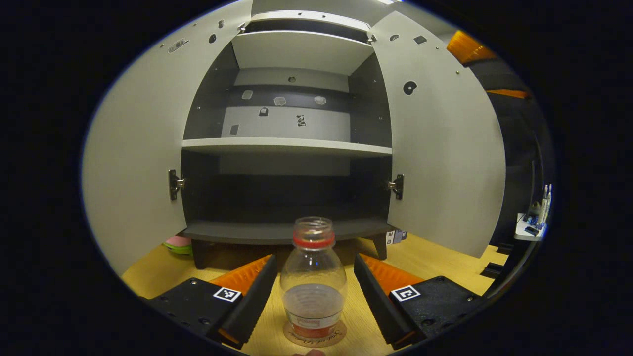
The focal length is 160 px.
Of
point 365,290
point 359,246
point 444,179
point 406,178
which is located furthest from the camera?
point 359,246

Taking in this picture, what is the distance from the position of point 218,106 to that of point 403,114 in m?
0.523

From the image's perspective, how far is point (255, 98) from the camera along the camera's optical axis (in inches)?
19.12

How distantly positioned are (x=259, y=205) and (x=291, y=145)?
31.9 centimetres

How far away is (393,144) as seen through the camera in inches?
13.04

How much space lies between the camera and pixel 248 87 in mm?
468

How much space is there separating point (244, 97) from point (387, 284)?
66.6 cm

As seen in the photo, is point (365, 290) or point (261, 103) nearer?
point (365, 290)

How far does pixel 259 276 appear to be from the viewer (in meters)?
0.101

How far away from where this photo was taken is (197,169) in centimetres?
31.1

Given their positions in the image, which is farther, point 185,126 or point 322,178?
point 322,178

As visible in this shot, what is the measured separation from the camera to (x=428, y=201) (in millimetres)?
232

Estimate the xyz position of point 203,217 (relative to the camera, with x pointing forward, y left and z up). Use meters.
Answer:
(0.331, 0.291, -0.110)

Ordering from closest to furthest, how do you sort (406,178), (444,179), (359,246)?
1. (444,179)
2. (406,178)
3. (359,246)

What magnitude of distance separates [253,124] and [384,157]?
0.442 metres

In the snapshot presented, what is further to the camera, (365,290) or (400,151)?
(400,151)

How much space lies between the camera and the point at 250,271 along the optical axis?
10.6 centimetres

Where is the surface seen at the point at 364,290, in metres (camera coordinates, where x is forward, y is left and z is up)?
(0.098, -0.042, -0.105)

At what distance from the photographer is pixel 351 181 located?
1.826 feet

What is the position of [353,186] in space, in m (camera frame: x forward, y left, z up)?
(0.535, -0.134, -0.025)

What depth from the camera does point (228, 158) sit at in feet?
1.547

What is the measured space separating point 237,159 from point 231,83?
0.341 m

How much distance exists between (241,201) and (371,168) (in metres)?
0.451
